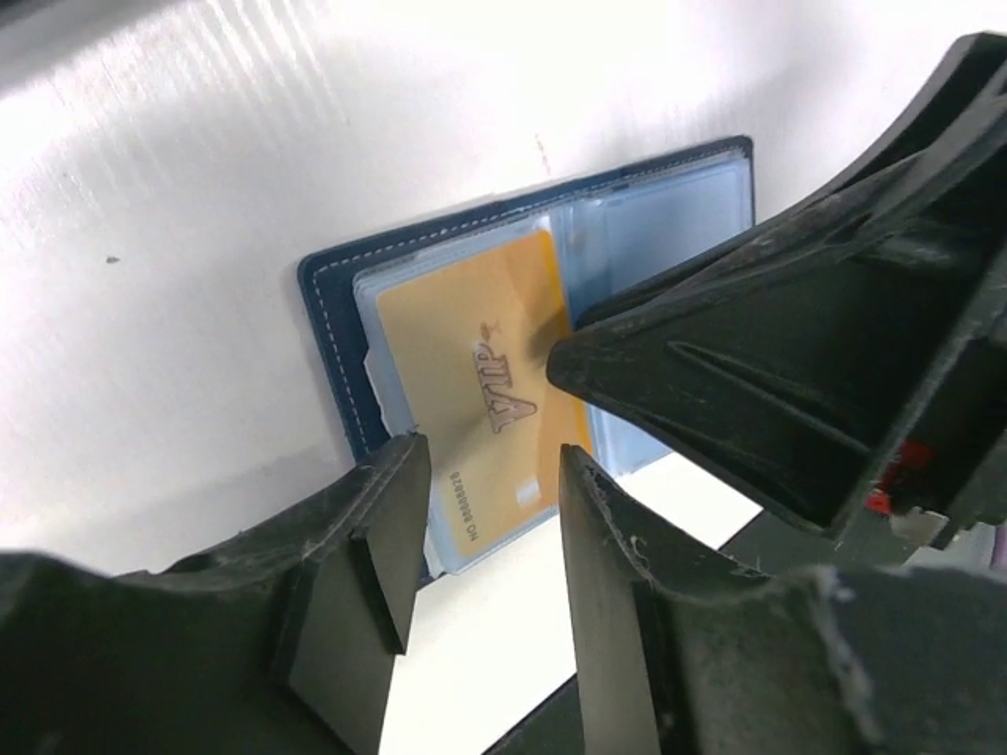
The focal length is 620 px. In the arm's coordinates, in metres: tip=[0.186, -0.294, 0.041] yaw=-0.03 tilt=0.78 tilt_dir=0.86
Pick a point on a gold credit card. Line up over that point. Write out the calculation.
Gold credit card: pixel (474, 326)
Where the gripper would land: (449, 420)
Offset right in the picture: about 0.008 m
Offset up in the picture: about 0.025 m
Picture right, in the arm's axes = (cos(yaw), sin(yaw)) = (cos(-0.03), sin(-0.03)) = (1.000, -0.030)
Picture up, in the arm's axes = (-sin(yaw), cos(yaw)) = (0.030, 1.000)
Move = offset right * picture right + offset up * picture up = 0.008 * (1.000, -0.030) + 0.025 * (0.030, 1.000) = (0.009, 0.025) m
Target = tip + move = (0.186, -0.294) + (0.009, 0.025) = (0.195, -0.269) m
Length of the move = sqrt(0.009^2 + 0.025^2) = 0.027 m
Lined up already (within 0.02 m)? 0.027 >= 0.02, so no
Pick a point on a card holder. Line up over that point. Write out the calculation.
Card holder: pixel (623, 224)
Where the gripper would land: (449, 420)
Offset right in the picture: about 0.062 m
Offset up in the picture: about 0.050 m
Picture right, in the arm's axes = (cos(yaw), sin(yaw)) = (cos(-0.03), sin(-0.03)) = (1.000, -0.030)
Picture up, in the arm's axes = (-sin(yaw), cos(yaw)) = (0.030, 1.000)
Move = offset right * picture right + offset up * picture up = 0.062 * (1.000, -0.030) + 0.050 * (0.030, 1.000) = (0.064, 0.048) m
Target = tip + move = (0.186, -0.294) + (0.064, 0.048) = (0.250, -0.246) m
Length of the move = sqrt(0.064^2 + 0.048^2) = 0.080 m
Lined up already (within 0.02 m)? 0.080 >= 0.02, so no
